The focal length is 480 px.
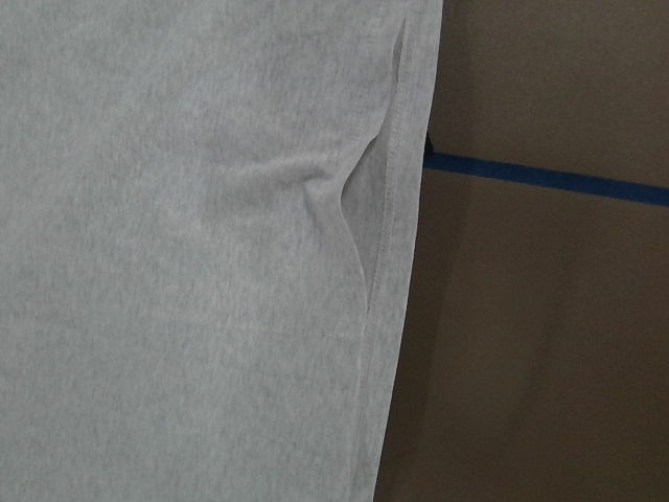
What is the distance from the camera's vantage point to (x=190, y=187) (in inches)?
12.24

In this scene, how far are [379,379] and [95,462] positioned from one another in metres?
0.20

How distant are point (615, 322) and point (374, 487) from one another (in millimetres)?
167

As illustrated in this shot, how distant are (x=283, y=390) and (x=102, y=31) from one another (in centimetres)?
26.4

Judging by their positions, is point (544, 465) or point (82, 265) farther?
point (82, 265)

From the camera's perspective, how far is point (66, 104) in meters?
0.33

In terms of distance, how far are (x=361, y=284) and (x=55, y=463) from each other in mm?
237

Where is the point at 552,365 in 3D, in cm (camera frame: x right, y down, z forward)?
(12.4, 6.6, 27.6)

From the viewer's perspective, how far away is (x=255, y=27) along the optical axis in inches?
11.91

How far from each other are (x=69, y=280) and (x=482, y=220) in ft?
0.88

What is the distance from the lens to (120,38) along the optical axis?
0.32 m

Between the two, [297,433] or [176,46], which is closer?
[297,433]

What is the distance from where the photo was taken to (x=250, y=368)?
0.30 meters

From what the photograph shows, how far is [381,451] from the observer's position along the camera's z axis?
0.929ft

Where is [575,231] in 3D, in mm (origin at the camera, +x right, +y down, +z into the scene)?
(136, -10, 274)

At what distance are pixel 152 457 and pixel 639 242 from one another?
0.32 m

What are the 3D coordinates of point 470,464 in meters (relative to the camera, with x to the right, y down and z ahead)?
(0.079, 0.126, 0.283)

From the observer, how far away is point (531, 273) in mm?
278

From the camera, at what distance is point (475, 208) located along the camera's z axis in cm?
28.4

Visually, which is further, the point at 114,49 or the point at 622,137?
the point at 114,49

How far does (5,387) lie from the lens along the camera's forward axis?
32.6 cm
